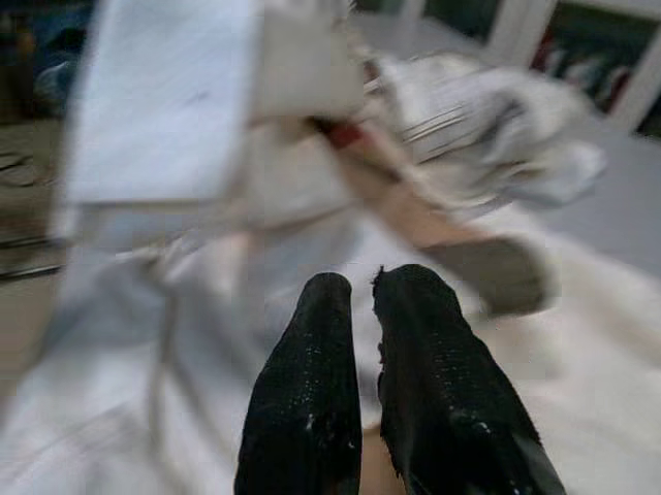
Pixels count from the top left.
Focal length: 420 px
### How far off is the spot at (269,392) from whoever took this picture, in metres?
Roughly 0.064 m from the viewpoint.

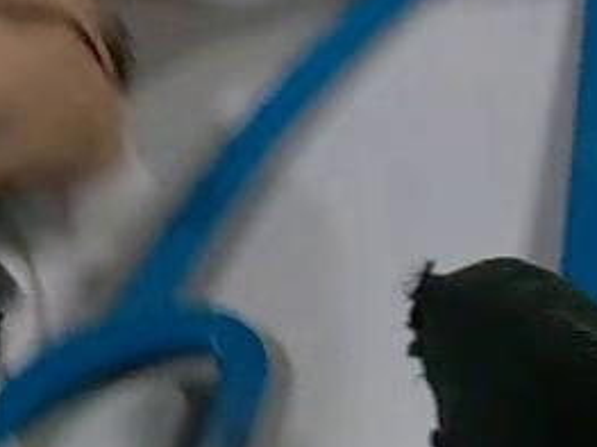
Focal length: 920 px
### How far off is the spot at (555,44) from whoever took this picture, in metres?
Roughly 0.194 m from the viewpoint.

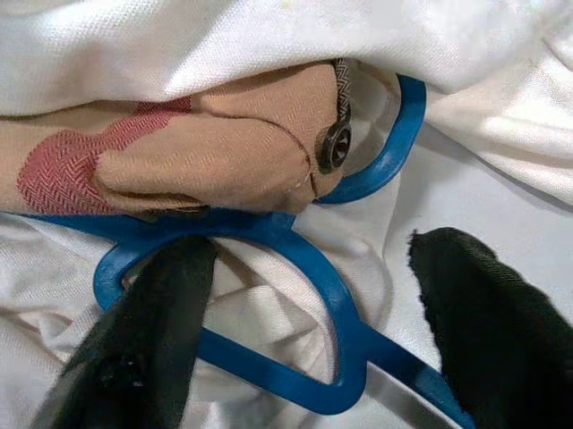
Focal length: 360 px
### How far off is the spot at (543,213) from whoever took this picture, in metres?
Roughly 0.137 m from the viewpoint.

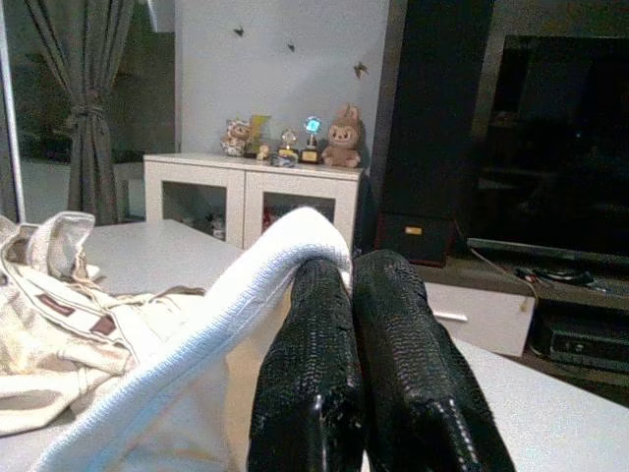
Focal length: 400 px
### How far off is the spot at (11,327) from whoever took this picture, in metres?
Roughly 0.474 m from the viewpoint.

